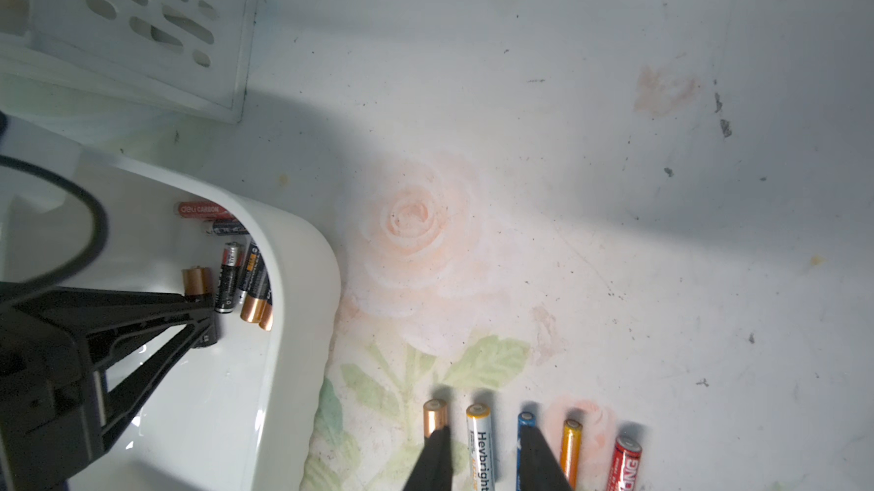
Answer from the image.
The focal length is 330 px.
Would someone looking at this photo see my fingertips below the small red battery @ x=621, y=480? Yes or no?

No.

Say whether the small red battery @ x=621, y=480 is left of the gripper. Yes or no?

No.

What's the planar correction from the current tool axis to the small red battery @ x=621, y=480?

7.7 centimetres right, 9.3 centimetres down.

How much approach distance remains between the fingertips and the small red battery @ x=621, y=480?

4.4 centimetres.

